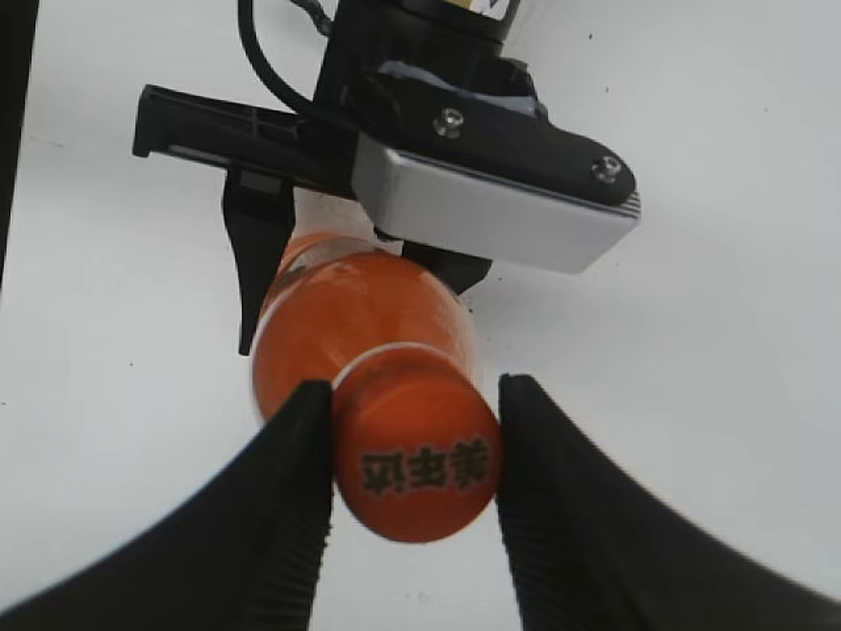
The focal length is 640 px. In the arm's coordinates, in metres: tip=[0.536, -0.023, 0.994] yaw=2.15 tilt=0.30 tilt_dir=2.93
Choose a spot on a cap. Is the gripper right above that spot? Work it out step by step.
Cap: pixel (414, 467)
Going straight down, the gripper lands at: (417, 427)
Gap right in the picture ≈ -0.002 m
Gap up in the picture ≈ -0.006 m
Picture right, in the arm's axes = (cos(yaw), sin(yaw)) = (cos(2.15), sin(2.15)) = (-0.547, 0.837)
Picture up, in the arm's axes = (-sin(yaw), cos(yaw)) = (-0.837, -0.547)
Move = gap right × picture right + gap up × picture up = -0.002 × (-0.547, 0.837) + (-0.006) × (-0.837, -0.547) = (0.006, 0.002) m
Target = tip + move = (0.536, -0.023) + (0.006, 0.002) = (0.542, -0.021) m
Length of the move = √(0.006² + 0.002²) = 0.006 m
Lined up (within 0.02 m)? 0.006 < 0.02, so yes
